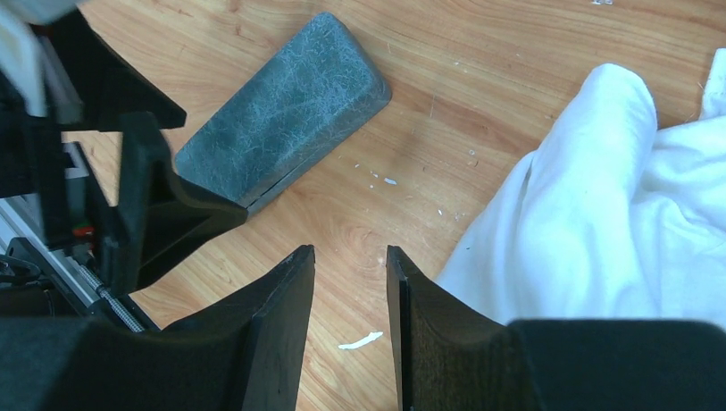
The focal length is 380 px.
Which has the larger depth value, the spot at pixel [634, 91] or the spot at pixel [197, 93]? Return JSON.
=> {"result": "spot at pixel [197, 93]"}
Can you tell if the spot at pixel [531, 180] is closer to the camera than the spot at pixel [292, 271]? Return JSON.
=> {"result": false}
How far from the spot at pixel [676, 126] is the spot at pixel [197, 93]? In cm, please. Return JSON.
=> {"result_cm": 33.1}
If I'm looking through this camera, how far away is the spot at pixel [70, 111]? In cm, please. Return JSON.
=> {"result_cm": 13.3}
What's the camera depth reading for the spot at pixel [692, 45]? In cm, please. Return JSON.
=> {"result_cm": 18.7}
The spot at pixel [676, 126] — depth? In cm, please. Return JSON.
=> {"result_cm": 17.4}
